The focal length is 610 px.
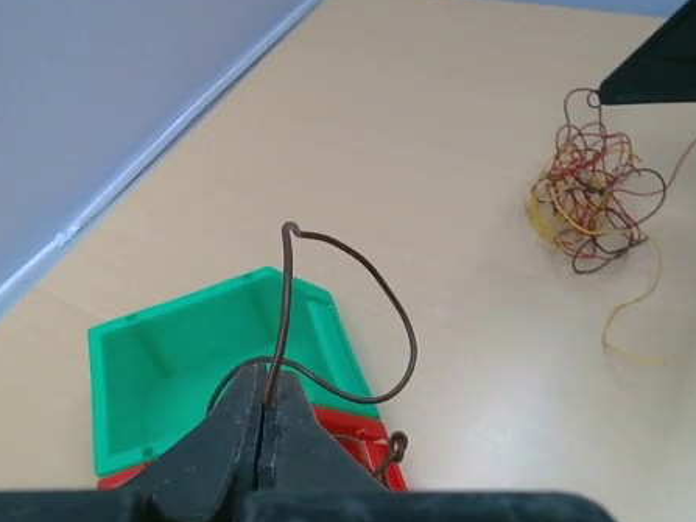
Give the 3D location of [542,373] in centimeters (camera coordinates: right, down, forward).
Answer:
(13.9, 8.1, 44.6)

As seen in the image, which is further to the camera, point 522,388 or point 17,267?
point 17,267

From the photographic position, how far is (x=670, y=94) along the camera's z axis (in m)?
0.349

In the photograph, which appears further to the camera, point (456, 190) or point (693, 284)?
point (456, 190)

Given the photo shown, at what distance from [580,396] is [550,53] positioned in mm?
422

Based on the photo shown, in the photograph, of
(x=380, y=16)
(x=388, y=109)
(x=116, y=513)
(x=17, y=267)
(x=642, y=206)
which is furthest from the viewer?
(x=380, y=16)

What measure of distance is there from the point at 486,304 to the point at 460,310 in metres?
0.021

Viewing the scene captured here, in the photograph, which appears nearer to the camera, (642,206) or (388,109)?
(642,206)

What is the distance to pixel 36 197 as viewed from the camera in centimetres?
59.6

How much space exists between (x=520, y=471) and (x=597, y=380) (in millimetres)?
89

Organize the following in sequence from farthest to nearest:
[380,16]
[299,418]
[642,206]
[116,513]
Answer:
[380,16]
[642,206]
[299,418]
[116,513]

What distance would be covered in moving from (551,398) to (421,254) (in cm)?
16.5

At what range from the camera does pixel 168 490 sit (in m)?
0.073

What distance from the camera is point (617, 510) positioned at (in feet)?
1.238

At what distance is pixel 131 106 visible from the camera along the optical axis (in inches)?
26.37

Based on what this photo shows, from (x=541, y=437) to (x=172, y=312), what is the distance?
0.270m

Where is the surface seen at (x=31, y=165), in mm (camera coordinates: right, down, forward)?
(-311, -94, 581)

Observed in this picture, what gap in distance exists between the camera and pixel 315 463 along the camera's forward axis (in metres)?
0.085

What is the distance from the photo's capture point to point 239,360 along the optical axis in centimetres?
48.3

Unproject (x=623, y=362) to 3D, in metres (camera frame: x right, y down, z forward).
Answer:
(0.195, 0.073, 0.444)

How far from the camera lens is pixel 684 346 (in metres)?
0.447

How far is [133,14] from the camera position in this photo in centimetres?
63.5
